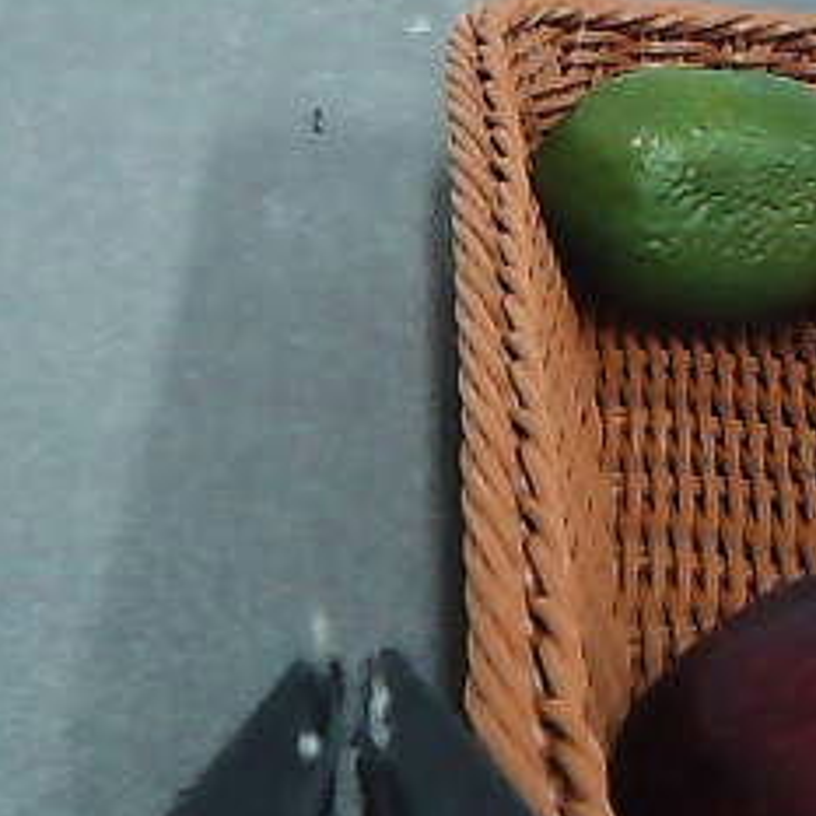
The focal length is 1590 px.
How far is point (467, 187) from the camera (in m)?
0.313
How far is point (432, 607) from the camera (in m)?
0.301
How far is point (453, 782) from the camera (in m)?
0.103
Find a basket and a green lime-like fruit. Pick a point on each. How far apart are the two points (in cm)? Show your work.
Basket: at (649, 471), depth ~ 32.8 cm
Green lime-like fruit: at (712, 197), depth ~ 34.1 cm
Offset across the image ~ 6.0 cm
Depth offset = 34.1 - 32.8 = 1.3 cm
Total distance = sqrt(offset across the image**2 + depth offset**2) = sqrt(6.0**2 + 1.3**2) = 6.1 cm
